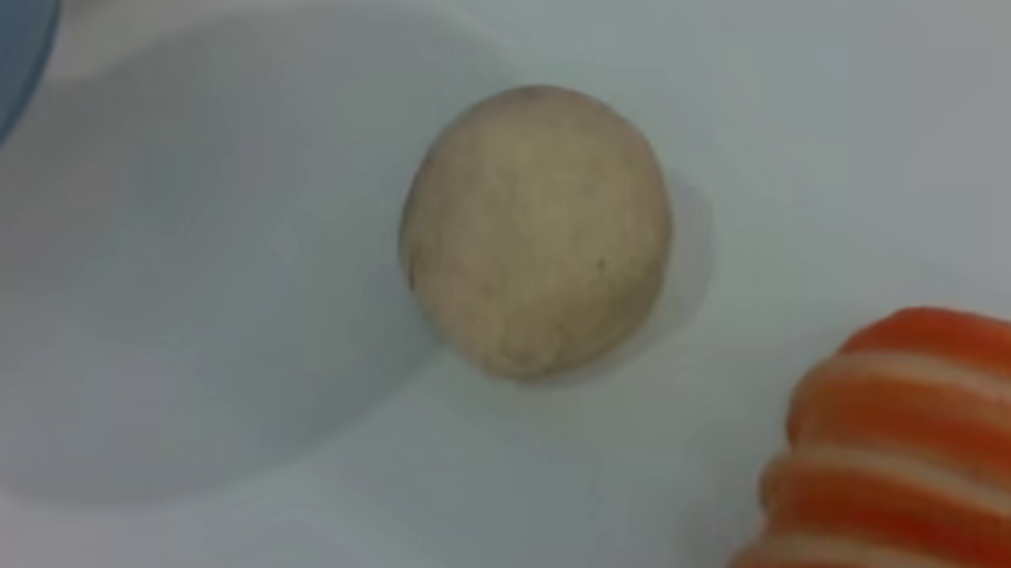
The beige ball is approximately 5.4 cm in width.
